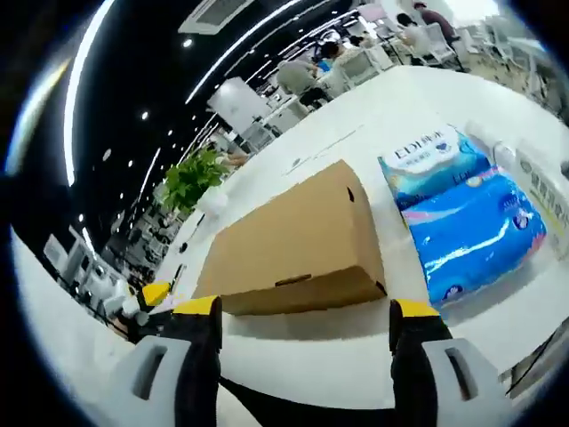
please estimate depth for point x=147, y=241
4479 mm.
What distance separates point x=233, y=92 from point x=186, y=265?
5417 mm.
What's the depth of point x=186, y=265 in this frame?
713 mm.
From the camera, how far is point x=250, y=208?
596 mm.
Tell me how far into the scene point x=364, y=328 sits, measured from the camera.
165 mm.
Which is closer to the camera if you compare point x=295, y=153 and point x=361, y=294?
Point x=361, y=294.
